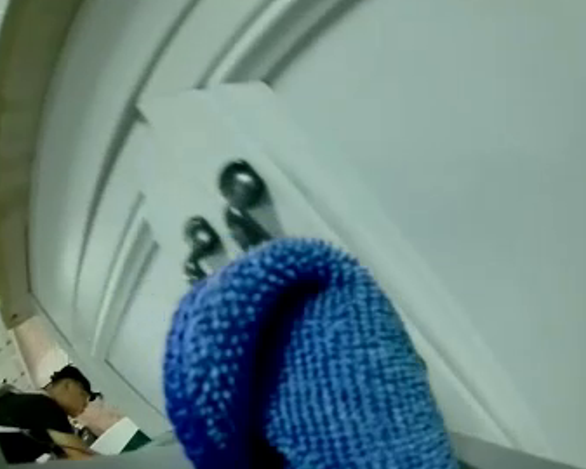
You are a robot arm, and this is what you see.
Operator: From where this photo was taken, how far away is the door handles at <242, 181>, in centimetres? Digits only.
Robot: 10.3
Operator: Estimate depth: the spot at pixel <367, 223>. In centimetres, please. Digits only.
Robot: 9.6
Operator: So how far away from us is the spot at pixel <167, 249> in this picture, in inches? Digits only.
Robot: 5.7
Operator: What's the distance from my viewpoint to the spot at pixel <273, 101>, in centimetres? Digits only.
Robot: 9.7
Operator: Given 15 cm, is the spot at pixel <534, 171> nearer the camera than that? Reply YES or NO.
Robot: YES.
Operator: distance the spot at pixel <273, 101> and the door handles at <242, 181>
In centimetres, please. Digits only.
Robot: 3.2
